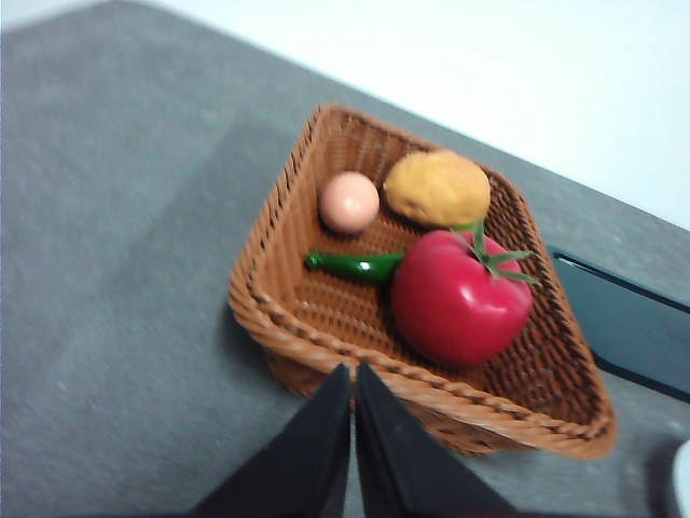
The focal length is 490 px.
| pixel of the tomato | [459, 296] |
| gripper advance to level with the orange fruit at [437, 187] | 26.9 centimetres |
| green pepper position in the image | [355, 264] |
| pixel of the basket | [323, 312] |
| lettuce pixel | not in the image |
